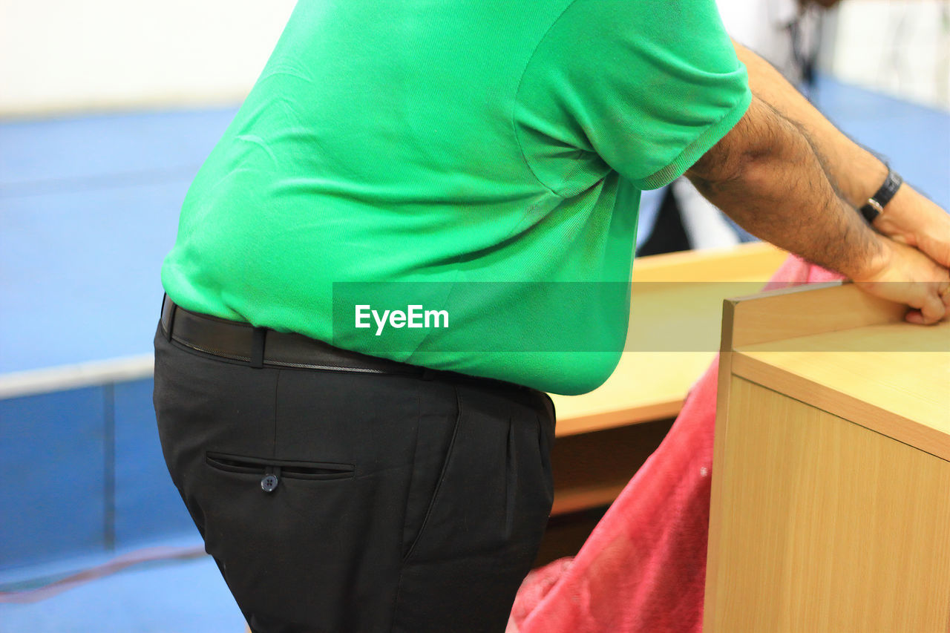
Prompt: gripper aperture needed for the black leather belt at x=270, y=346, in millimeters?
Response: 31 millimeters

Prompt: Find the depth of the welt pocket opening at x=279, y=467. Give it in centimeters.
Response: 139.5 centimeters

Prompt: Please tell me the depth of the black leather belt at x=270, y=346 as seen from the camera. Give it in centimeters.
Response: 138.6 centimeters

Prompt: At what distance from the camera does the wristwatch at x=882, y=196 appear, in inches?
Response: 63.9 inches

